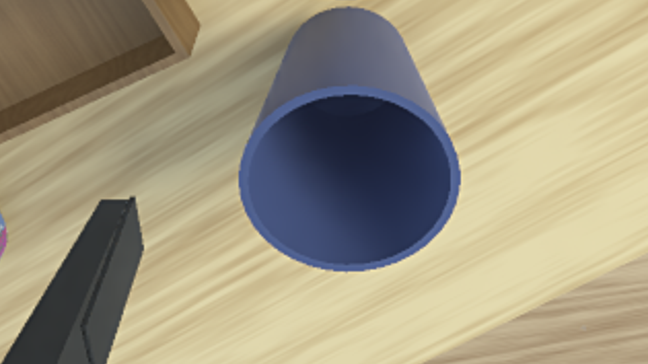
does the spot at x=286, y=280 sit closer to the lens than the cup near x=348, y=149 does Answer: No
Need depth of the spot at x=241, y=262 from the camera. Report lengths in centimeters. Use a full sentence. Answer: The spot at x=241, y=262 has a depth from the camera of 40.7 cm.
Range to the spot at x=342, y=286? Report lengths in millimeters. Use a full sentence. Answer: In this image, the depth of the spot at x=342, y=286 is roughly 414 mm.
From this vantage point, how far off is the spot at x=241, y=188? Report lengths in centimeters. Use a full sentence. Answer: The estimated depth of the spot at x=241, y=188 from the camera is 28.1 cm.
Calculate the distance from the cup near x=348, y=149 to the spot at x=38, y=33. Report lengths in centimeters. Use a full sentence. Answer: A straight line from the cup near x=348, y=149 to the spot at x=38, y=33 would be 12.6 cm long.
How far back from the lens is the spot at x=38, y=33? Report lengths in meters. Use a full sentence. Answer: Along the camera's viewing axis, the spot at x=38, y=33 is 0.344 m out.
